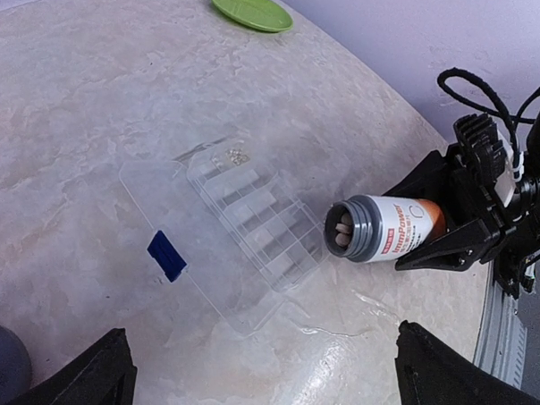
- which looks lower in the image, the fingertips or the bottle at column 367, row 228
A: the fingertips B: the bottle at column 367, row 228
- A
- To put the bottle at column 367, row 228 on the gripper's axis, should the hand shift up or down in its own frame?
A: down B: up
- A
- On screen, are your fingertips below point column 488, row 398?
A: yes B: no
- B
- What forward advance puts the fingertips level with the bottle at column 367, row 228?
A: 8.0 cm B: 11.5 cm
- B
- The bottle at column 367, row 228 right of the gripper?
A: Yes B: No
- A
